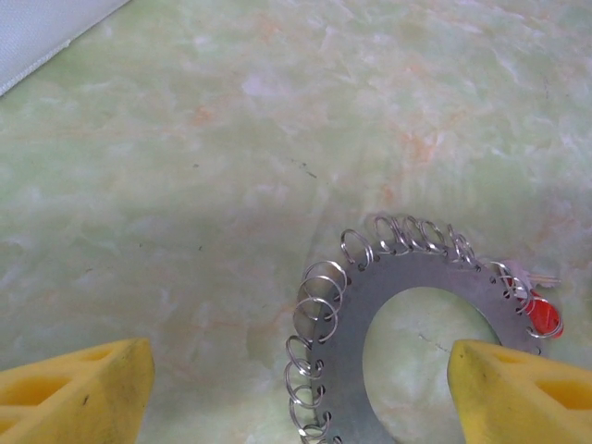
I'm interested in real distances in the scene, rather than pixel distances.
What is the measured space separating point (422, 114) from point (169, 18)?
0.604 feet

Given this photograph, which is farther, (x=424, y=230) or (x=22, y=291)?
(x=424, y=230)

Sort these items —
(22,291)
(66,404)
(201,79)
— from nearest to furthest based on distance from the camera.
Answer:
(66,404)
(22,291)
(201,79)

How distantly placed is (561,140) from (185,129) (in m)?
0.296

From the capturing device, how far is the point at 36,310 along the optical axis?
0.509ft

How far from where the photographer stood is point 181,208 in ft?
0.621

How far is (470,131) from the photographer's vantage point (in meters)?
0.270

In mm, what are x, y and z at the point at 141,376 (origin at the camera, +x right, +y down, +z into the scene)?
(-38, 39, 90)

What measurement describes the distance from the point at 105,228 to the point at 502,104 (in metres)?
0.302

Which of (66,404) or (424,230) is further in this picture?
(424,230)

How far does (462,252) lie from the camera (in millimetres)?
226

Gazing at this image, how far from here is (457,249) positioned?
0.227 m

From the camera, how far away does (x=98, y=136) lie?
7.53 inches

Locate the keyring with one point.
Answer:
(370, 306)

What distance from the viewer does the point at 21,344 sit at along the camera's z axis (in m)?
0.149

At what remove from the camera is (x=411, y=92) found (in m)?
0.269

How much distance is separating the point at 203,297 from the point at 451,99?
0.234 meters

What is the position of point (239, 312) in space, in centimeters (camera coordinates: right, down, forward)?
(-2.8, 4.4, 17.8)
